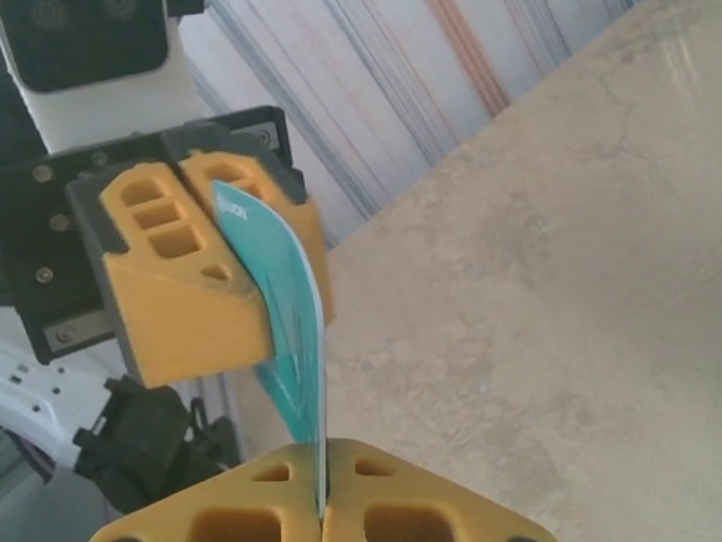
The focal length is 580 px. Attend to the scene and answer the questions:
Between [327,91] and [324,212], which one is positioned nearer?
[327,91]

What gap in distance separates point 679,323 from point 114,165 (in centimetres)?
37.4

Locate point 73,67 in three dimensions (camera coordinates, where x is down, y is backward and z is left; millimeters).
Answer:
(-55, -152, 78)

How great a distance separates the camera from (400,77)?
2.437 feet

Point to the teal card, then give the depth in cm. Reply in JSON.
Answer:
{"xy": [293, 301], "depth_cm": 10.8}

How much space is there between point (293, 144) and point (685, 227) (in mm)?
453

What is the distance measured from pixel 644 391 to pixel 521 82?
1.744 feet

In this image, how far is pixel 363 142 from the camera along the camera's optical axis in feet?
2.51

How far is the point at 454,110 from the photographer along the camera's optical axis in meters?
0.78

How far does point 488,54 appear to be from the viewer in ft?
2.51

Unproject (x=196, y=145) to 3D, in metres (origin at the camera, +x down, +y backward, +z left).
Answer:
(-0.036, -0.166, 0.048)

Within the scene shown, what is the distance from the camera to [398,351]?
0.54 metres

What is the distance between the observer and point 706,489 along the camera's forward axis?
0.32 m

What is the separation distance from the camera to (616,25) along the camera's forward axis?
2.390 feet

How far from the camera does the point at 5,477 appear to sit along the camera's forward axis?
2.747 ft

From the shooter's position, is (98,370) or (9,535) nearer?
(98,370)

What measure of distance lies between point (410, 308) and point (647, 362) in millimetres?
226

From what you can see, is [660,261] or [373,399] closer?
[660,261]
